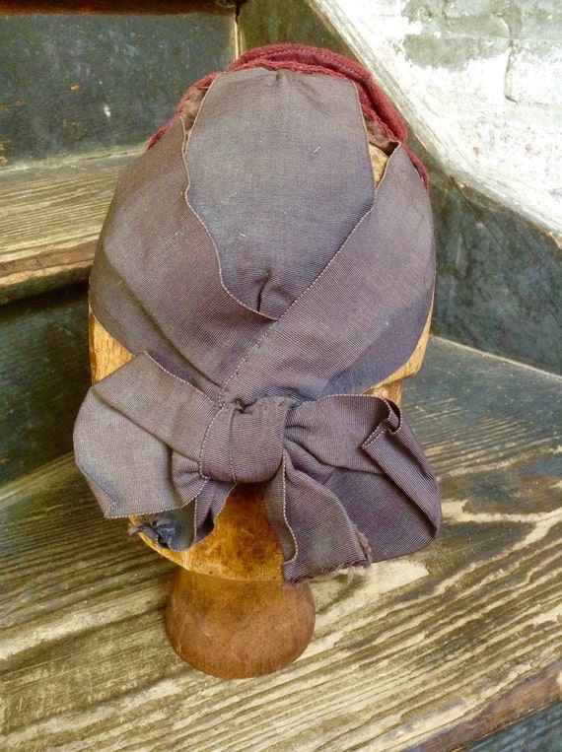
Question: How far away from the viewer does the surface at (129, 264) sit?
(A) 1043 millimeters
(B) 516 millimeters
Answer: B

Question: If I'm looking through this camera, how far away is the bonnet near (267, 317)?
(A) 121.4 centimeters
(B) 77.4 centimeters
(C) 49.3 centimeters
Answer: C

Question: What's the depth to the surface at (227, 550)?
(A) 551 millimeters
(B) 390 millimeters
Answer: A

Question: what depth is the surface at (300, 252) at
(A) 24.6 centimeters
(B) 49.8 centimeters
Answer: B

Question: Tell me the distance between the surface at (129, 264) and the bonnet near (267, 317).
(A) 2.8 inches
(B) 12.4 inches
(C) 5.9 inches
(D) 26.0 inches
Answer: A

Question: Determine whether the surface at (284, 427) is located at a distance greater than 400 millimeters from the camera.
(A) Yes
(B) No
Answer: A

